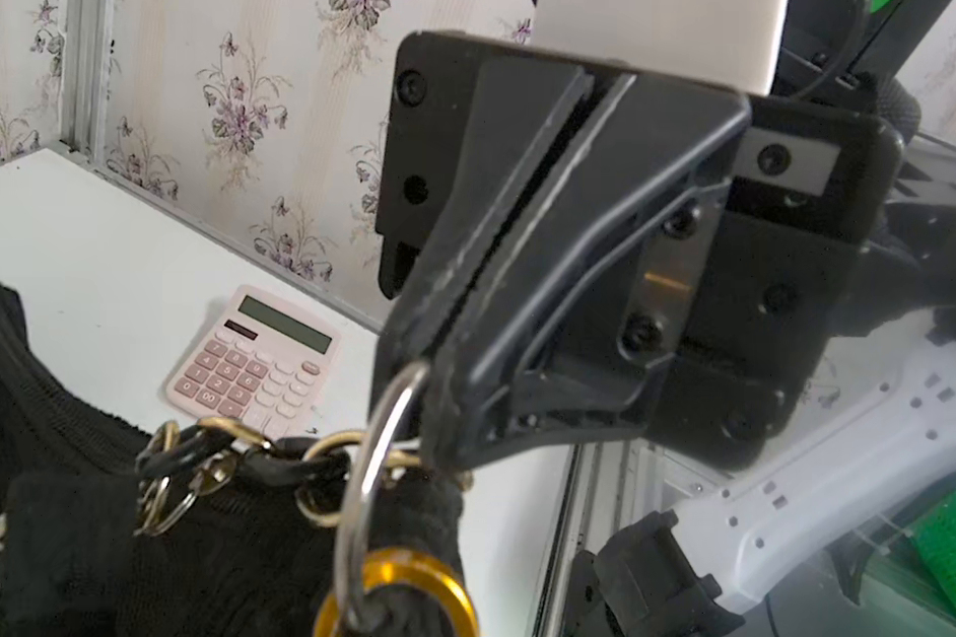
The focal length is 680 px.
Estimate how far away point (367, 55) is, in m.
0.738
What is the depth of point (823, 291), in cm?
12.6
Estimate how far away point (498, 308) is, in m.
0.083
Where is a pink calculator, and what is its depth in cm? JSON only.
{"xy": [251, 375], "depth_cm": 62.9}
